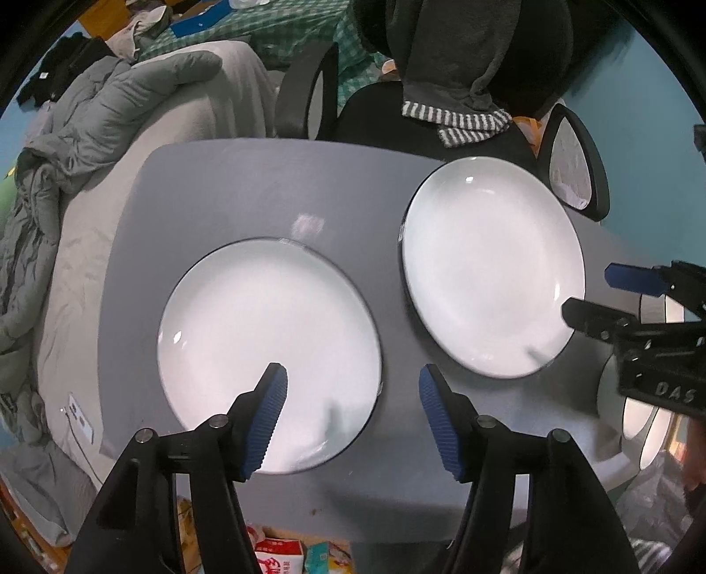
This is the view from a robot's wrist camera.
For this photo, is the point at (360,288) or the point at (531,139) closer to the camera? Tell me briefly.
the point at (360,288)

What distance is the grey bench at pixel (247,185) from the camera at? Give it in cm. Tell me briefly.
Close to 21.5 cm.

i need the depth for the point at (552,146)
Give it in cm. Answer in a sentence.
It's roughly 41.8 cm from the lens.

The point at (298,144) is how far from the camera? Give it in cm. Answer in a sentence.
I'd estimate 21.9 cm.

Between the point at (552,146) and the grey bench at pixel (247,185), how far is it? Give it in cm. Tell me briefly.
About 63.6 cm, straight-line.

What depth does the camera see the point at (515,154) at? Give it in cm. Answer in a sentence.
The camera is 45.7 cm from the point at (515,154).

